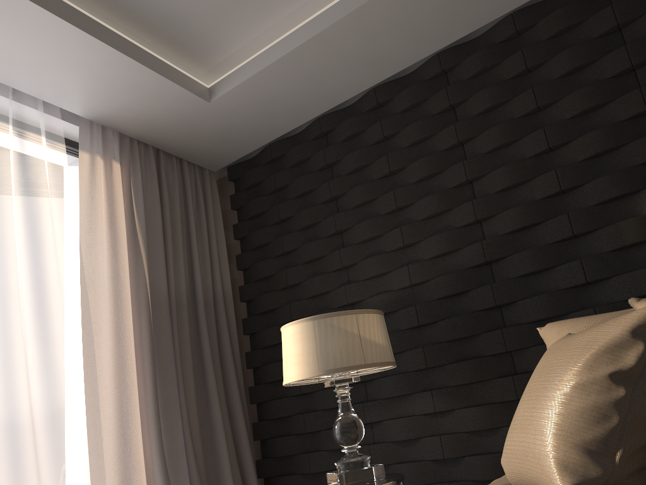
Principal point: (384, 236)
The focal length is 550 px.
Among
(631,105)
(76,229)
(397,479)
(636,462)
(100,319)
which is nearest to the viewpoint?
(636,462)

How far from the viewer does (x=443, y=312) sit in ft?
8.49

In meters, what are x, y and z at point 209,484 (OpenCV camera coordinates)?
(-0.90, 1.28, 2.86)

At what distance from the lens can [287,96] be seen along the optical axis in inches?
116

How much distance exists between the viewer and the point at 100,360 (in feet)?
8.31

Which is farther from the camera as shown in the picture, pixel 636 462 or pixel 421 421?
pixel 421 421

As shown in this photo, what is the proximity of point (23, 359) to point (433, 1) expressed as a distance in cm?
227

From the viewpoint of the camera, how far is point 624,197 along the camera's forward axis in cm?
222

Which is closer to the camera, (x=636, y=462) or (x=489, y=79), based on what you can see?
(x=636, y=462)

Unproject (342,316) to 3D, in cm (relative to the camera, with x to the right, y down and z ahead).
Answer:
(-16, 30, 212)

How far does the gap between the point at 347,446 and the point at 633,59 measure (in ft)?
6.28

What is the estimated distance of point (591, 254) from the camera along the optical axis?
2.26m

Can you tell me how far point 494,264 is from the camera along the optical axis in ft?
8.18

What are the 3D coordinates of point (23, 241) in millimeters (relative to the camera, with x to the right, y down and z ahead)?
(-1582, 20, 2433)

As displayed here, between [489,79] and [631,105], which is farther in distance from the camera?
[489,79]

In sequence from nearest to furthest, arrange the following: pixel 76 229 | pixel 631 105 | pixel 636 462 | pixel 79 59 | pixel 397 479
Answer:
pixel 636 462 < pixel 397 479 < pixel 631 105 < pixel 79 59 < pixel 76 229

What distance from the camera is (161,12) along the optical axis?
247cm

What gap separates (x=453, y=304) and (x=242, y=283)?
152 centimetres

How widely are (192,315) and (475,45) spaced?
2115 mm

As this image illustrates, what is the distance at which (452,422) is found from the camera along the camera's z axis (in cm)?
249

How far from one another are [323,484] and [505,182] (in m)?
1.77

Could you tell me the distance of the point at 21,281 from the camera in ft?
7.80

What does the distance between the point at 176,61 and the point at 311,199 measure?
3.26 ft
